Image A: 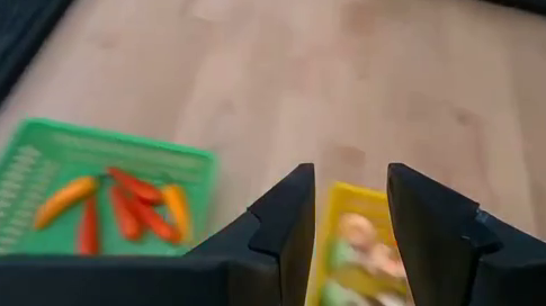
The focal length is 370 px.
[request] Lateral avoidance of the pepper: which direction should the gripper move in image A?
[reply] Right.
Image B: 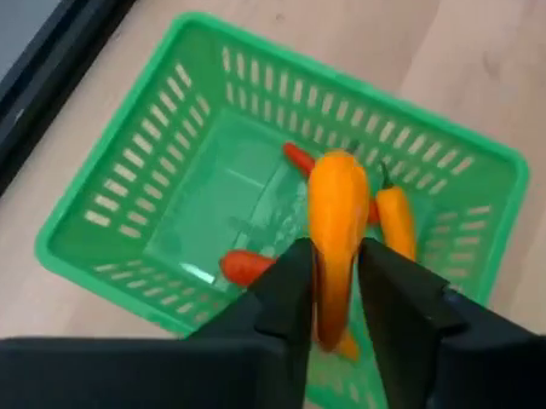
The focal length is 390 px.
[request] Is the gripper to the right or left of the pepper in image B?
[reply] Left.
